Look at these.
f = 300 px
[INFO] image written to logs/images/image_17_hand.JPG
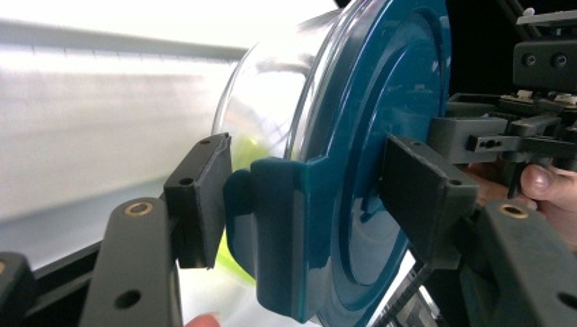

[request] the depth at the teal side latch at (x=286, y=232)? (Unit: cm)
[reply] 8.9 cm.
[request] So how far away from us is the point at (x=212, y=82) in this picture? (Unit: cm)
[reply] 41.3 cm.
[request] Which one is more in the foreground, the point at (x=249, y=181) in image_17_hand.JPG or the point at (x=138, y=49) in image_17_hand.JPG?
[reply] The point at (x=249, y=181) in image_17_hand.JPG.
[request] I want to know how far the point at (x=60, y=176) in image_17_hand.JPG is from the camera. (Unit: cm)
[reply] 24.9 cm.
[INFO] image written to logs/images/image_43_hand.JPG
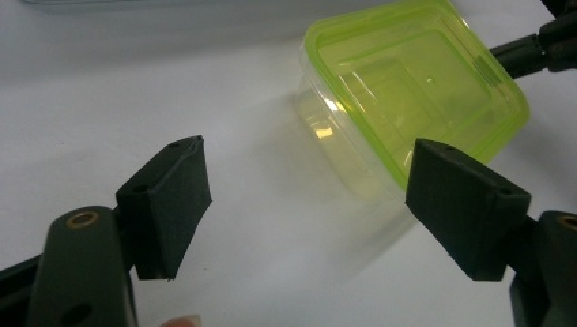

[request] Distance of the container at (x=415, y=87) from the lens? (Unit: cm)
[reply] 18.3 cm.
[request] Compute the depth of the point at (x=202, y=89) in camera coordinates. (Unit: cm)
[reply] 16.9 cm.
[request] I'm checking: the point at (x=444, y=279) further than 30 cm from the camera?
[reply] No.
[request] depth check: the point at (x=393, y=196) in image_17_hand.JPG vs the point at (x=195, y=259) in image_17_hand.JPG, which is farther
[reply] The point at (x=393, y=196) in image_17_hand.JPG.
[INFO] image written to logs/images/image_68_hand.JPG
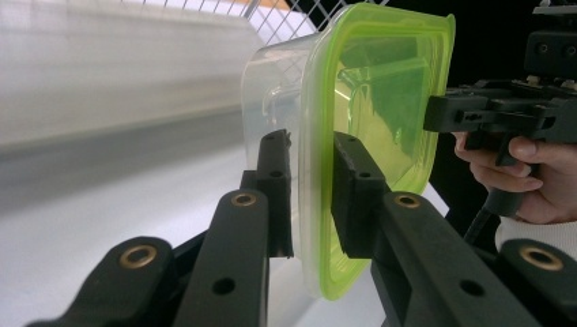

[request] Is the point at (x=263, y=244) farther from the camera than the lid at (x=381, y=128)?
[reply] No.
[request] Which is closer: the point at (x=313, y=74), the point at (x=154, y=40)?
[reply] The point at (x=313, y=74).
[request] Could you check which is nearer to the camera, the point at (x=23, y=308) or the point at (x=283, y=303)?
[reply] The point at (x=23, y=308).
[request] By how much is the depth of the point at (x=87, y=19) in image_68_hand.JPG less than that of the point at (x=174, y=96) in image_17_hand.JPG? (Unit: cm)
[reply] 7.9 cm.
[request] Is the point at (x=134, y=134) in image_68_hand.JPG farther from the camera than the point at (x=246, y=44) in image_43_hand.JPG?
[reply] Yes.
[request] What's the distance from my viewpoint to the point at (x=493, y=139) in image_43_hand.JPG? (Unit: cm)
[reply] 18.2 cm.
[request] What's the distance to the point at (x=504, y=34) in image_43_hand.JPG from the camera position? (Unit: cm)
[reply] 34.8 cm.
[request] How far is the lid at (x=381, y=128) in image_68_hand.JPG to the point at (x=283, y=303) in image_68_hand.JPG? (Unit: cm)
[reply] 18.1 cm.
